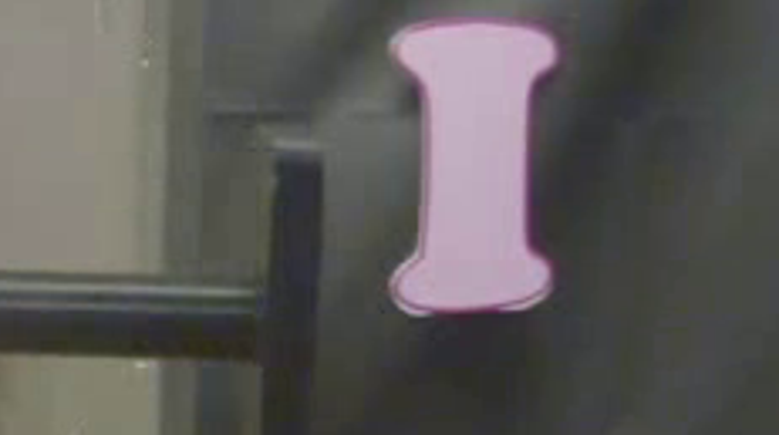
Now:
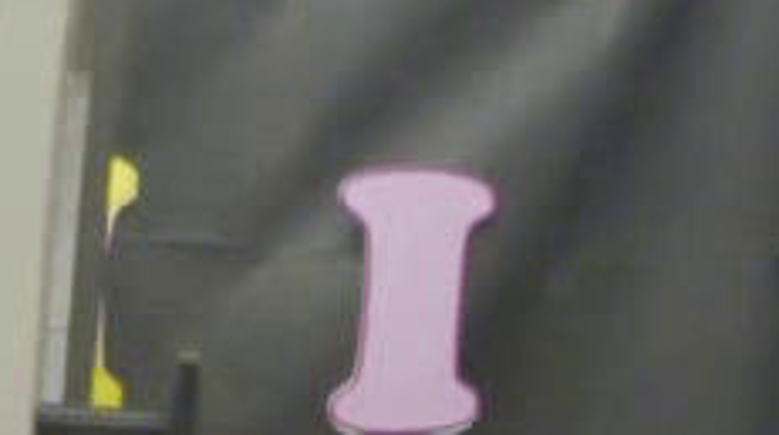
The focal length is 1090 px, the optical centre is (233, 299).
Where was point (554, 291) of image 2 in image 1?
[623, 150]
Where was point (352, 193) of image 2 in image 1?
[405, 49]
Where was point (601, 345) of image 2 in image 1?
[672, 210]
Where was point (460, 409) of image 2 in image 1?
[532, 281]
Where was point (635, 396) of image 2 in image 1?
[711, 263]
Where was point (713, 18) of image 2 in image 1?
out of view
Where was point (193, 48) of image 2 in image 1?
out of view
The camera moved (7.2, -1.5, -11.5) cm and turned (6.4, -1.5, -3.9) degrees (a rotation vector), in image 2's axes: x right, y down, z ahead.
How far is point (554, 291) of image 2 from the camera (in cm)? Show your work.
Match in image 1: (623, 150)
Lens distortion: too large to triangulate
Estimated depth ≈ 115.2 cm
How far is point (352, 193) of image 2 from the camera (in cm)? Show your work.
Match in image 1: (405, 49)
Lens distortion: too large to triangulate
Estimated depth ≈ 112.0 cm
